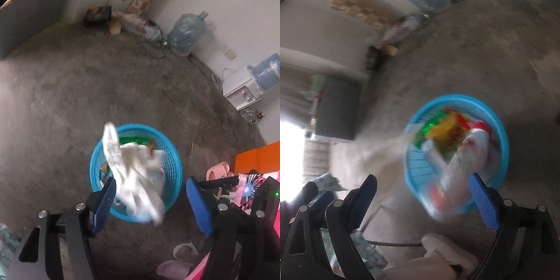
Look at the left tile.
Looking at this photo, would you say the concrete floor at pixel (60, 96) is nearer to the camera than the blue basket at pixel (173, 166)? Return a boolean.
False
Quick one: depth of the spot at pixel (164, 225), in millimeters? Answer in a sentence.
The distance between the lens and the spot at pixel (164, 225) is 534 mm.
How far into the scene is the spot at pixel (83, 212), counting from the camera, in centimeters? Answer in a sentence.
The spot at pixel (83, 212) is at a depth of 7.4 cm.
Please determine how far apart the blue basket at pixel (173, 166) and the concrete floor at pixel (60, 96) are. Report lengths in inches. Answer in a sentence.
The concrete floor at pixel (60, 96) lies at a distance from the blue basket at pixel (173, 166) of about 21.5 in.
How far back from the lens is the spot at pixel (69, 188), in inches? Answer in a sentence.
Seen from the camera, the spot at pixel (69, 188) lies at a depth of 17.1 in.
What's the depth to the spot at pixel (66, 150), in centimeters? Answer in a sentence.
The spot at pixel (66, 150) appears at a camera distance of 47.3 cm.
